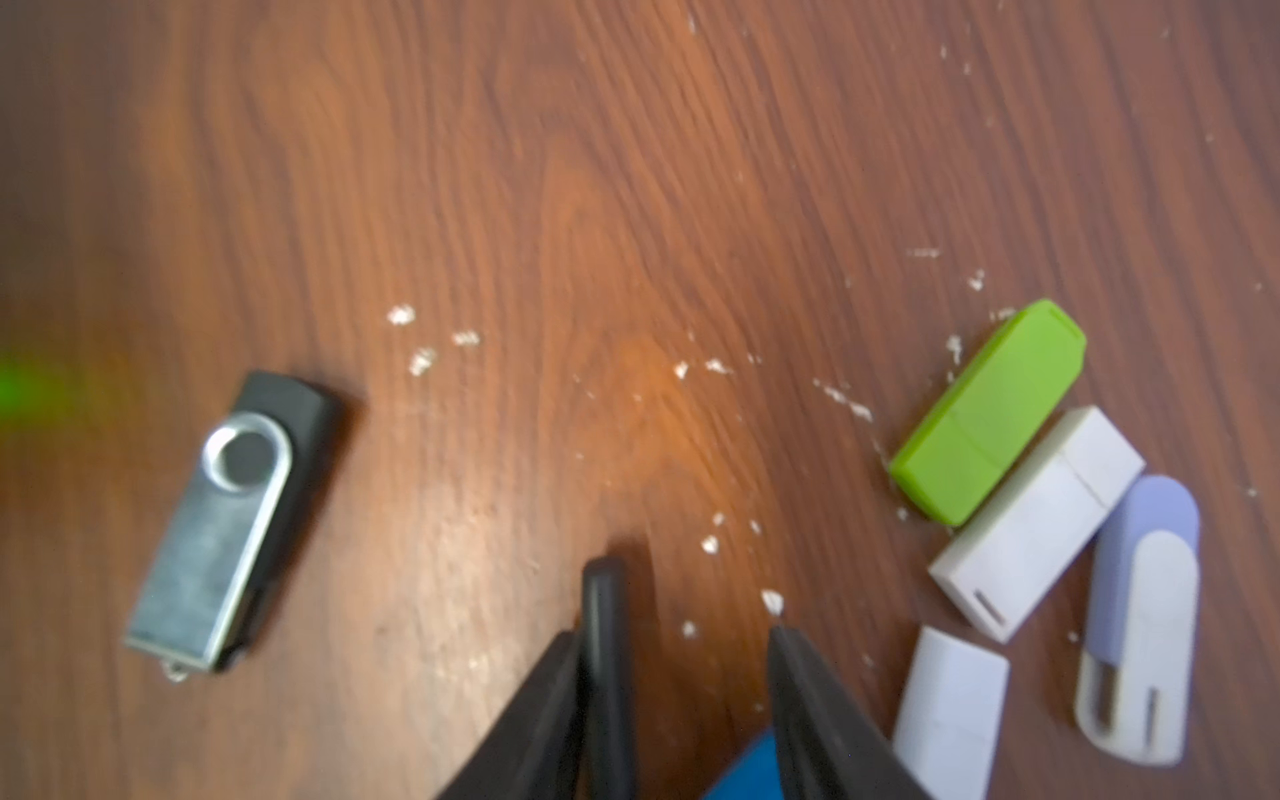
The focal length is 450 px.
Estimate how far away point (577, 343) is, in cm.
10.7
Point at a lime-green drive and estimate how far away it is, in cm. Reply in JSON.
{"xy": [993, 409], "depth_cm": 10.5}
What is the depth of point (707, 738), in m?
0.10
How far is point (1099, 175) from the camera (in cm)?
12.6
